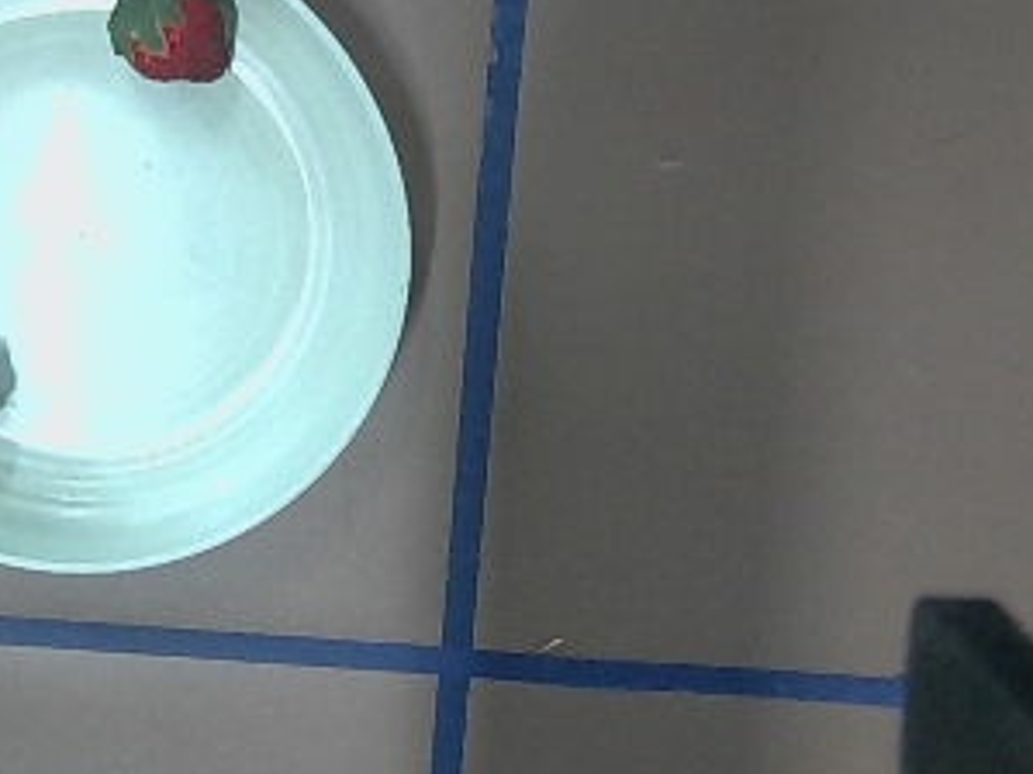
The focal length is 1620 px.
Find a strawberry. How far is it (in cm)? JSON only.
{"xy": [171, 25], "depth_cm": 44.5}
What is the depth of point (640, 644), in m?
0.513
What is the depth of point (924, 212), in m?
0.477
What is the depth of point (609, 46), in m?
0.472
